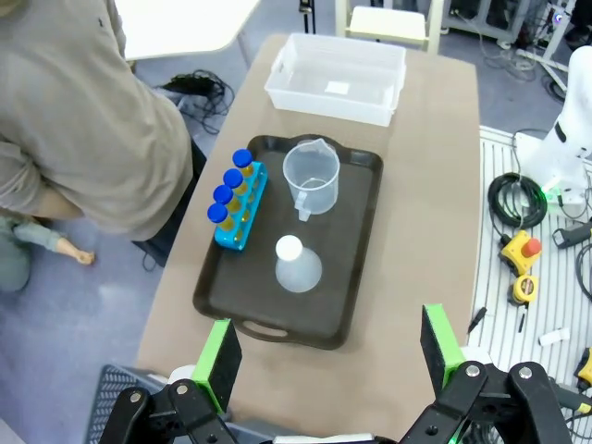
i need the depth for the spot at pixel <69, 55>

0.40 m

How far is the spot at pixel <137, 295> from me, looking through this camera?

1.59 m

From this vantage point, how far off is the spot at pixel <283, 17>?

2.14 m

